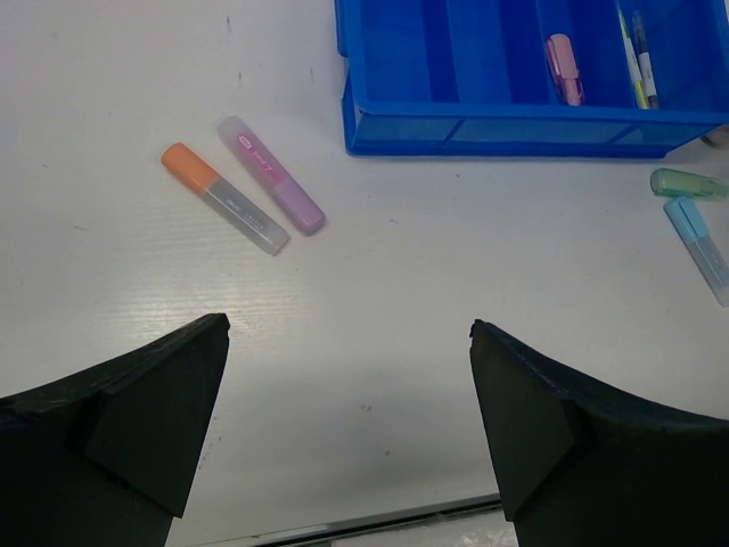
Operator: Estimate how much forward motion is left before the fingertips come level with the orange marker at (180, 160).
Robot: Measured along the approach axis, the fingertips are short of the orange marker at (180, 160) by 21.1 centimeters.
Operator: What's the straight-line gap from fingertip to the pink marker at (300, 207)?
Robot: Distance from the claw tips to the pink marker at (300, 207) is estimated at 23.2 centimeters.
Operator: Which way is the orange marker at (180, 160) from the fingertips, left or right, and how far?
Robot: Centering the tool tip on the orange marker at (180, 160) calls for a sideways translation of 14.1 centimeters left.
